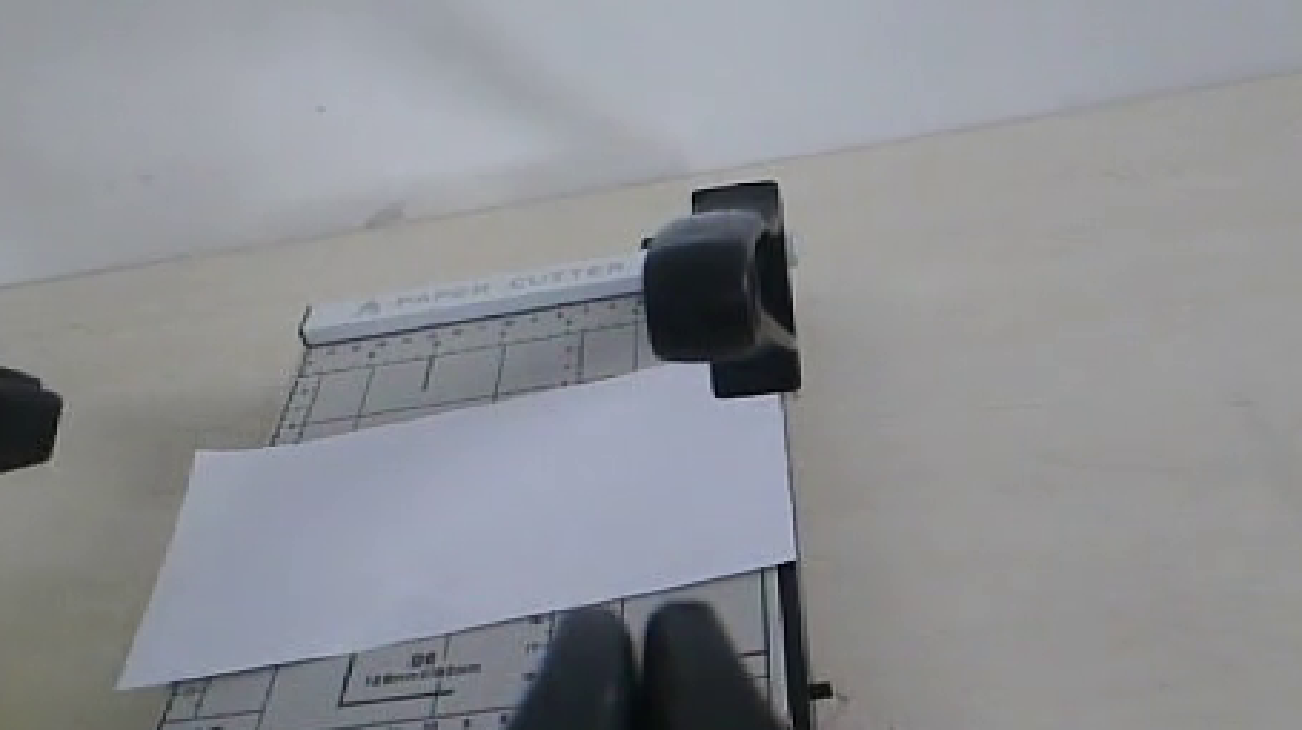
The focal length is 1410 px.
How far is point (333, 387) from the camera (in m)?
0.53
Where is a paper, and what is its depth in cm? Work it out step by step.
Pixel: (636, 482)
Opposite edges: (161, 574), (785, 457)
Apparent span = sqrt((785 - 161)^2 + (574 - 457)^2) = 635 px
Real span ≈ 20.5 cm
Depth = focal length * real span / apparent span = 1410 * 20.5 / 635 = 45.5 cm
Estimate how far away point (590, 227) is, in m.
0.67
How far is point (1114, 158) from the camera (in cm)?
61.6
